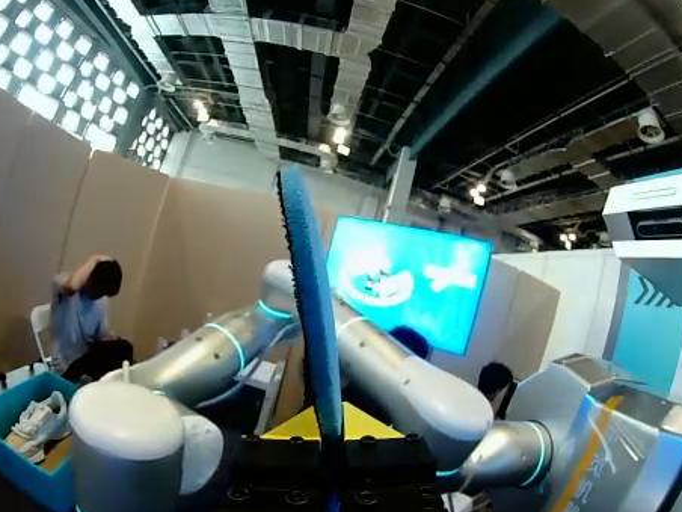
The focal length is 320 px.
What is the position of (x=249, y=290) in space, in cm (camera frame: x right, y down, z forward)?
(-70.2, 26.2, 237.8)

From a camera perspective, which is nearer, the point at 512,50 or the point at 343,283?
the point at 343,283

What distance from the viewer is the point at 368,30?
332.6 centimetres

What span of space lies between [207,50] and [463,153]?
18.793ft

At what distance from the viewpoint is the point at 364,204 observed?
27.066 feet

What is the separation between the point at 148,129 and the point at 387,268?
23.462 ft

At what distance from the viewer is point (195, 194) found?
2.494 metres

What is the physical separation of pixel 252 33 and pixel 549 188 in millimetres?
6774

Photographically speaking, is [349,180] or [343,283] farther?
[349,180]

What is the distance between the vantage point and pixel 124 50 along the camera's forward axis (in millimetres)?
4197

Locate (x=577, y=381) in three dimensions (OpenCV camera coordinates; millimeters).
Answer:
(388, 194, 385)

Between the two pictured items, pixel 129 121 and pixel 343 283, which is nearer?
pixel 343 283

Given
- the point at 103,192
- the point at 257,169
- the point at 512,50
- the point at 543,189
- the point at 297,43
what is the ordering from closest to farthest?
the point at 103,192
the point at 512,50
the point at 297,43
the point at 543,189
the point at 257,169

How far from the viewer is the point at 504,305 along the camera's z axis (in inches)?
88.75

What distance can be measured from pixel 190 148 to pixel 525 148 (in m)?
8.019

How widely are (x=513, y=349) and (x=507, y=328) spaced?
21.8cm

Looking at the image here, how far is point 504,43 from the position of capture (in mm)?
2982

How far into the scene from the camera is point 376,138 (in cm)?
725.5

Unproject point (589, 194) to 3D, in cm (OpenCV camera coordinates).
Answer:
(509.3, -139.4, 502.6)

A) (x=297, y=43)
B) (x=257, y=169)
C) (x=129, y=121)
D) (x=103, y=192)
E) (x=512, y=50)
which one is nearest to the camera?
(x=103, y=192)

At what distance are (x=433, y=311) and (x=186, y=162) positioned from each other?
312.49 inches

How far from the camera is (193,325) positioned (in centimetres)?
234.2

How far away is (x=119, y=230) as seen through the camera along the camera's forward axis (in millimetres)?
2203
